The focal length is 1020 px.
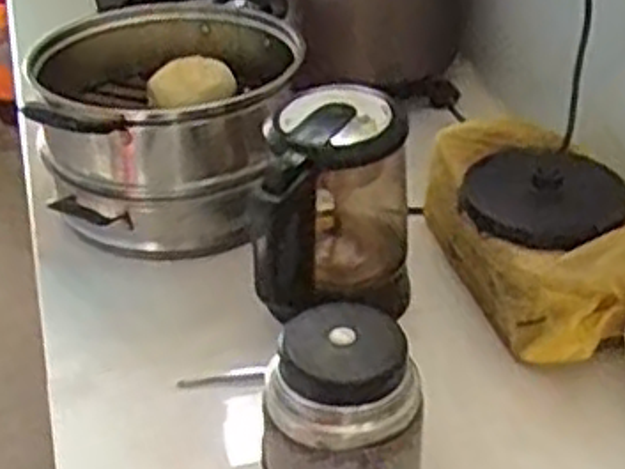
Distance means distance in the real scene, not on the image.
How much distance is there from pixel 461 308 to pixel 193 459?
29.1cm

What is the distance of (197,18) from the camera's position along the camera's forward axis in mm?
1098

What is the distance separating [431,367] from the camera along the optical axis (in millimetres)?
936

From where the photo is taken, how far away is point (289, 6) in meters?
1.173

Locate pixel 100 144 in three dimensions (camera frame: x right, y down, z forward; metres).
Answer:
(-0.193, -0.082, 0.912)

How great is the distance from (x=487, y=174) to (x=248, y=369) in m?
0.282

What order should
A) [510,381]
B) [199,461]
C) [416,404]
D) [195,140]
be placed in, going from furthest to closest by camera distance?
[195,140] > [510,381] > [199,461] > [416,404]

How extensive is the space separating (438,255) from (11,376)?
108.2 cm

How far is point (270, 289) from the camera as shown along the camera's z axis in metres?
0.884

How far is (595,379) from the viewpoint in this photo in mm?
889

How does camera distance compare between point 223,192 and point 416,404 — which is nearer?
point 416,404

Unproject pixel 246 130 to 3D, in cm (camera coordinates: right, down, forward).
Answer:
(-6.7, -10.6, 103.0)

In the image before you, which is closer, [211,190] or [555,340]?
[555,340]

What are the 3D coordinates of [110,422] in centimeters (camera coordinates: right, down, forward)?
(-17.1, 15.9, 84.8)

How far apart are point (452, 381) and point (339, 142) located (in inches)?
9.79

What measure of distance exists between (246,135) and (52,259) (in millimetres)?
233

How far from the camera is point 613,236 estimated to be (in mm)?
855

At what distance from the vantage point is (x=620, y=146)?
981 millimetres

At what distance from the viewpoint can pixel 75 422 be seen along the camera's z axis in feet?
2.766

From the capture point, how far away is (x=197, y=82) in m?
1.079

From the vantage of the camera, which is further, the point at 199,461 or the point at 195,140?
the point at 195,140

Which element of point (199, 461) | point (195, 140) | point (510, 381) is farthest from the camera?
point (195, 140)

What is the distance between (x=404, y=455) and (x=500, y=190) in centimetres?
27.8
